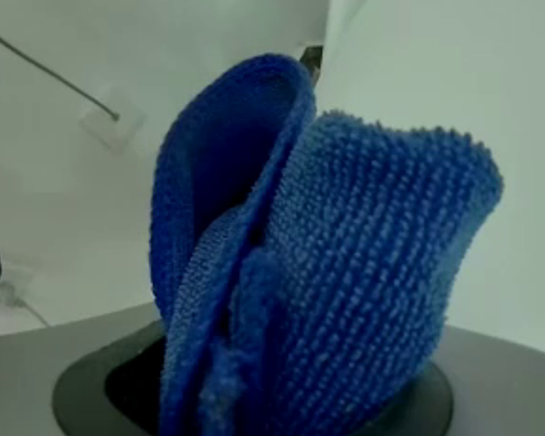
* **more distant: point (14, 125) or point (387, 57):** point (14, 125)
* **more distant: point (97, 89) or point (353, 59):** point (97, 89)
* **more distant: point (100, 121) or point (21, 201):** point (100, 121)
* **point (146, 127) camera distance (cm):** 48.7
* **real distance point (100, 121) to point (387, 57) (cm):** 45.0
